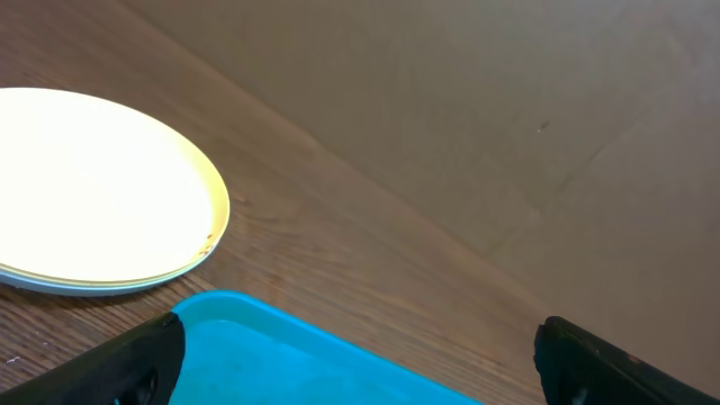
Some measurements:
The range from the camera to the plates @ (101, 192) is 10.8 inches.
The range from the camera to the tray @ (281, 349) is 10.7 inches.
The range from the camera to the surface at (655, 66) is 20.6 inches.
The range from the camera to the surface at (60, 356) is 7.6 inches.
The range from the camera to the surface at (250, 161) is 17.5 inches.
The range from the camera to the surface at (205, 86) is 20.4 inches.
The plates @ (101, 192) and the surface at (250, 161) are 7.3 inches apart.
